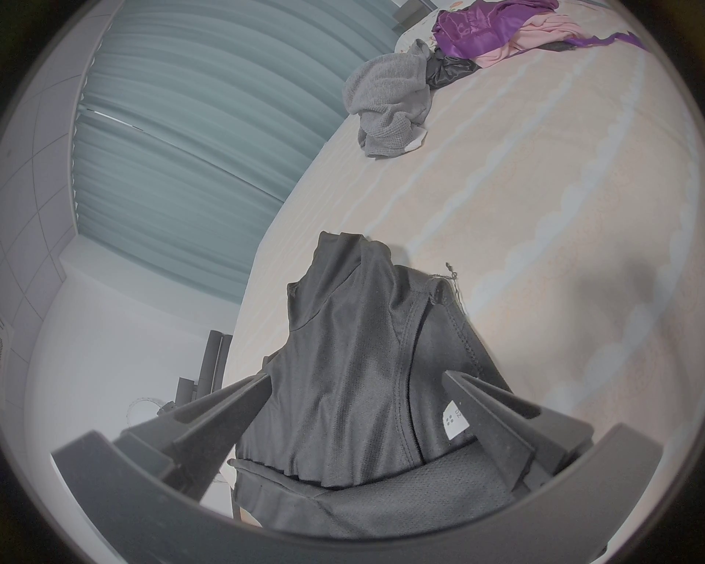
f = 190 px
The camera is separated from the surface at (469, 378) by 3 in.
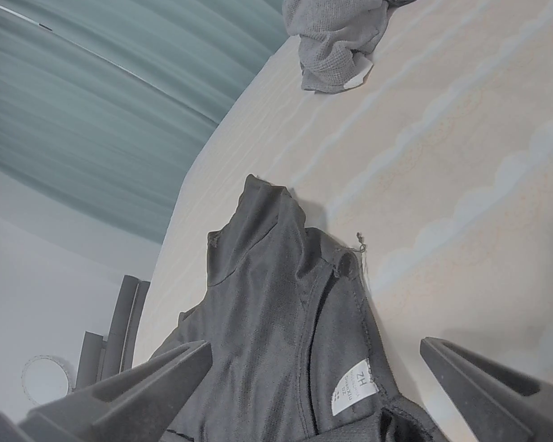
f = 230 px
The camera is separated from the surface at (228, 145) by 26 in.
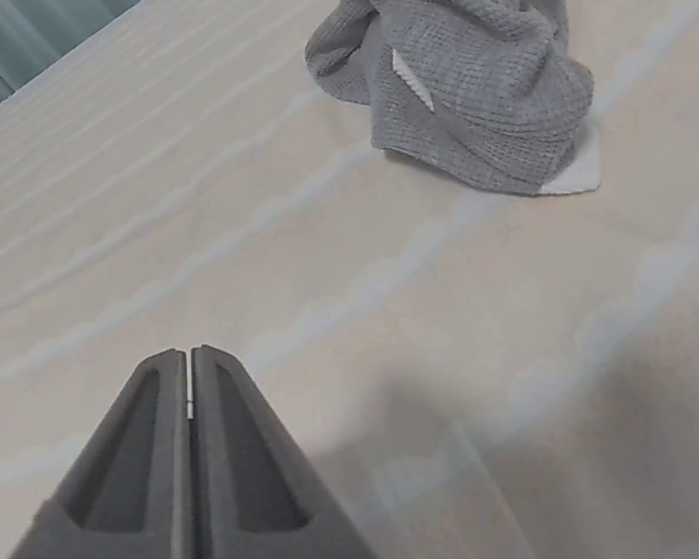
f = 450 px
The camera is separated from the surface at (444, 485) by 6 in.
